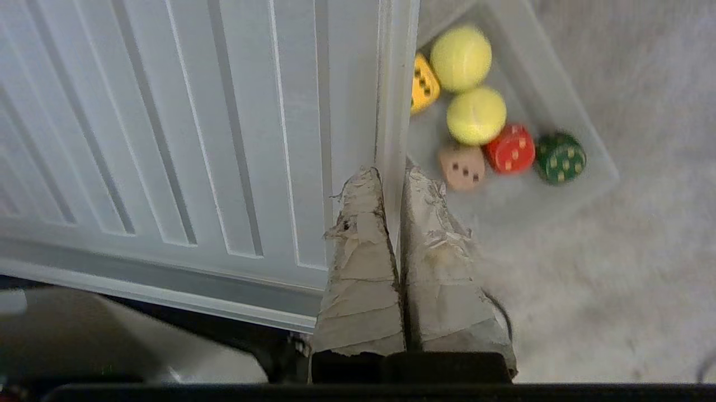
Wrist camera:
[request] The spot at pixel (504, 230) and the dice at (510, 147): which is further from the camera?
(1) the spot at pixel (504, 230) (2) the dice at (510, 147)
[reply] 1
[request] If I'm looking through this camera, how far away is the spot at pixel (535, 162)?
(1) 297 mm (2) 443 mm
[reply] 2
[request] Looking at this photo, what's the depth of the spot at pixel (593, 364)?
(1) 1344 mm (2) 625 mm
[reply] 2
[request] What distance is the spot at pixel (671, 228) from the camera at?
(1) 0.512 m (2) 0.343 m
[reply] 1
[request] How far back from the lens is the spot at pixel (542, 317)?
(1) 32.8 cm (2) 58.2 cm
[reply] 2
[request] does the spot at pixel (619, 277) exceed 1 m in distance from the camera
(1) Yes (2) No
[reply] 2
